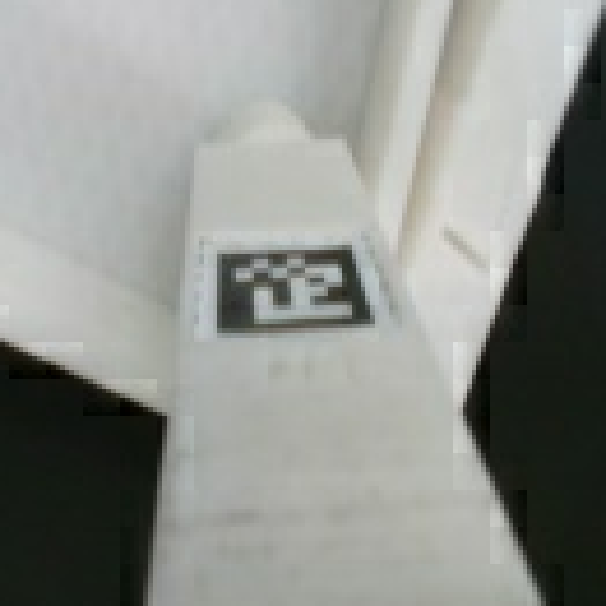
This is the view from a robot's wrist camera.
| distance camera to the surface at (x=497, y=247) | 16 cm |
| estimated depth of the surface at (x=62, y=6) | 17 cm |
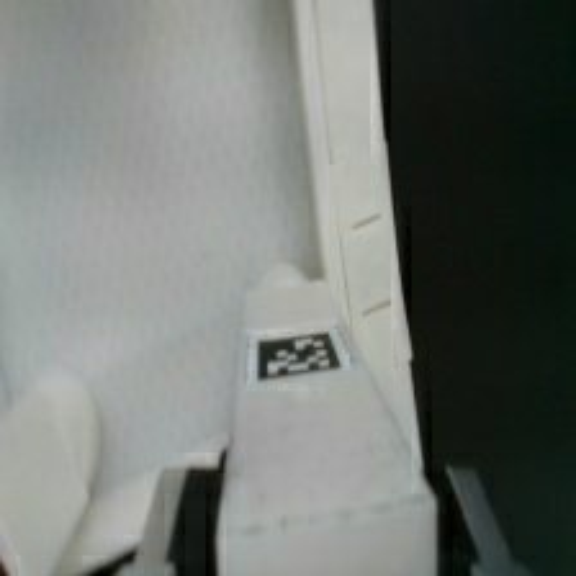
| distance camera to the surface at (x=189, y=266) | 18 cm |
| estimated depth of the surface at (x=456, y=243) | 19 cm |
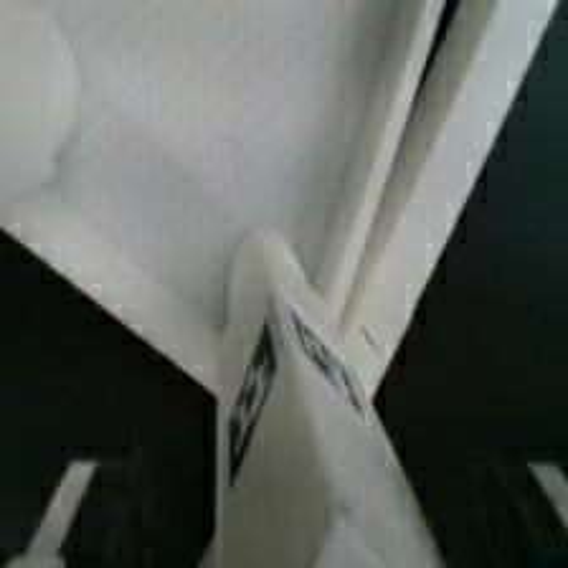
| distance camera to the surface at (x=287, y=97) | 17 cm |
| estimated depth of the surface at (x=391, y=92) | 16 cm |
